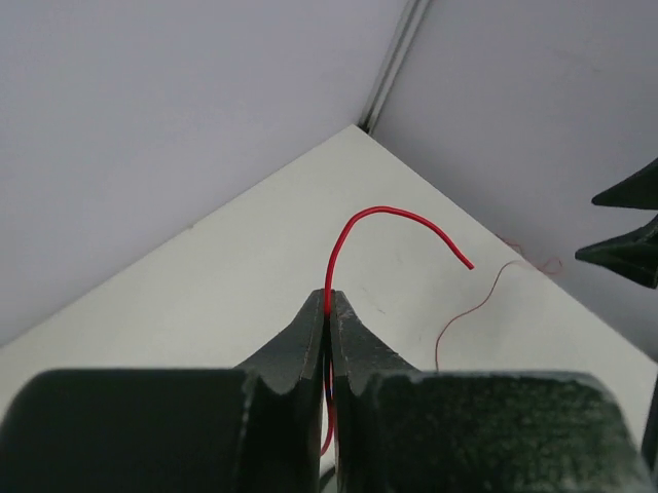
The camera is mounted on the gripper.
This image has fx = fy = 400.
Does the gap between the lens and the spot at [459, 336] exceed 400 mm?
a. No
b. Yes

b.

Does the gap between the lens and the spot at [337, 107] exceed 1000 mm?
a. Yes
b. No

b.

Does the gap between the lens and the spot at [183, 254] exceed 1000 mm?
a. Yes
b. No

b.

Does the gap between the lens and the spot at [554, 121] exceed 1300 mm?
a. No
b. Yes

a.

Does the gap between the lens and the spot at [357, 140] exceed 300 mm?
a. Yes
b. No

a.

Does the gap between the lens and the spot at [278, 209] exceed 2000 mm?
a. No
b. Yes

a.

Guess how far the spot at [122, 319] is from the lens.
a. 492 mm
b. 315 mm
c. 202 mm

a.

